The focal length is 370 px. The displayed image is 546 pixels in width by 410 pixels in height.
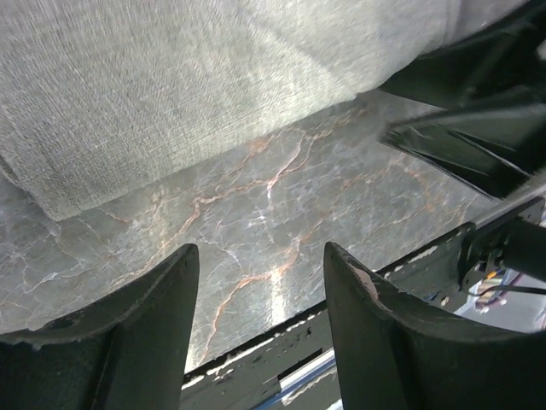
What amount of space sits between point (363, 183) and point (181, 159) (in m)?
0.154

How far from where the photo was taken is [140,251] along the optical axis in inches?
7.35

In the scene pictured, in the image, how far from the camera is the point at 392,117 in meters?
0.274

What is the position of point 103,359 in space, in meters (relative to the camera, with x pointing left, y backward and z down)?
(0.029, -0.061, 0.026)

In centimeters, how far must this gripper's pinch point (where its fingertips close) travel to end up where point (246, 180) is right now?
7.2

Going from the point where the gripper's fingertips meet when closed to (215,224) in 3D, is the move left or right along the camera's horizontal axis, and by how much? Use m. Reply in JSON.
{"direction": "left", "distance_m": 0.027}

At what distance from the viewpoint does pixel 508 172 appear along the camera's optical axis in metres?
0.203

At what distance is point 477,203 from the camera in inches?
15.93

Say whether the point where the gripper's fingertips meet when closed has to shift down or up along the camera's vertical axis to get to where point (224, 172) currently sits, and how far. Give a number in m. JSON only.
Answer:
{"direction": "up", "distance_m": 0.037}

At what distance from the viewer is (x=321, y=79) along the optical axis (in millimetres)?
193

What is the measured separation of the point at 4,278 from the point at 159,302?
105 millimetres

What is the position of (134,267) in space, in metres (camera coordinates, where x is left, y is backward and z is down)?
(0.071, -0.187, 0.032)

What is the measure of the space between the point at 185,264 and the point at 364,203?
0.191 m

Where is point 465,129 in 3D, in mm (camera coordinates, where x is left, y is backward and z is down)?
(-101, -195, -40)

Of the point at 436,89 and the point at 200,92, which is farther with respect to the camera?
the point at 436,89

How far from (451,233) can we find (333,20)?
11.40 inches

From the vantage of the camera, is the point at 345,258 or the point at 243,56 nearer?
the point at 345,258

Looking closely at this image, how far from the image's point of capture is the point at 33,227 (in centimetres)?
15.4

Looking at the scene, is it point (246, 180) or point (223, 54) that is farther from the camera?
point (246, 180)

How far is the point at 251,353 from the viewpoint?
25.9 centimetres

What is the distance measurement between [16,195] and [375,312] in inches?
5.71

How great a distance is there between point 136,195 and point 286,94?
8.9 centimetres

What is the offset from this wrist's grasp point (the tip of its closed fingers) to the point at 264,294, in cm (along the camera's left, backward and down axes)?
(0.0, -10.1, 4.1)

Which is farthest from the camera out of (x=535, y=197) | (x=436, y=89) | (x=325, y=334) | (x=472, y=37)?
(x=535, y=197)

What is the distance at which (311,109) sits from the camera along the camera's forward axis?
0.659ft

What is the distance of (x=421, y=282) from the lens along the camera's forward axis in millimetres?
379

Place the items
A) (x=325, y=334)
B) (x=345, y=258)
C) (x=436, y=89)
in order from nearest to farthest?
(x=345, y=258) < (x=436, y=89) < (x=325, y=334)
